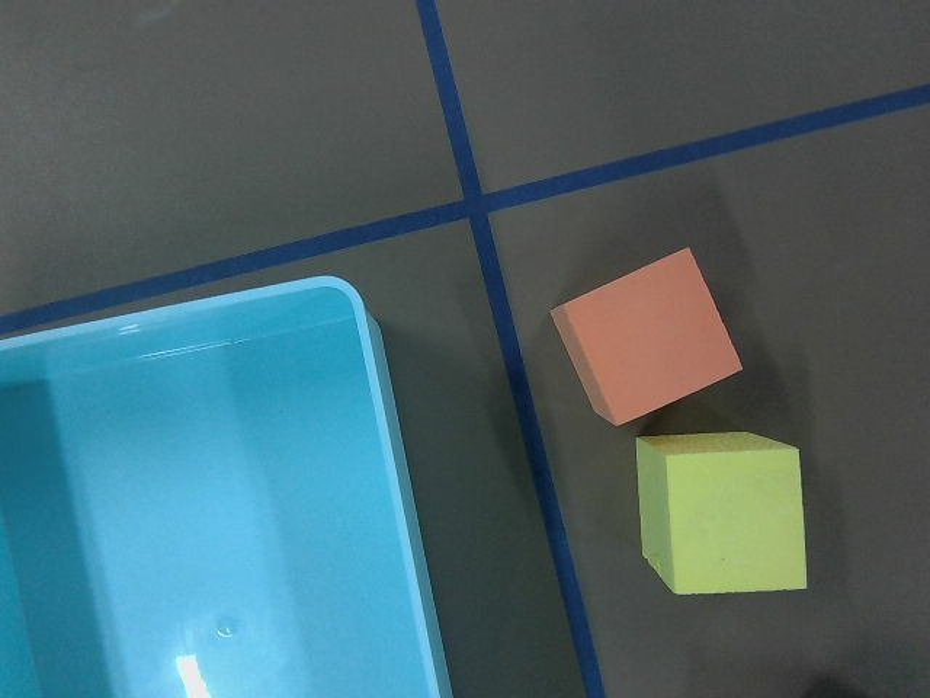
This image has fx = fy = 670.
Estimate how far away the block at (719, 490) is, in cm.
32.4
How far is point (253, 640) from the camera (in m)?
0.372
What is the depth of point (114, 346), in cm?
31.6
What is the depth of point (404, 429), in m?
0.371
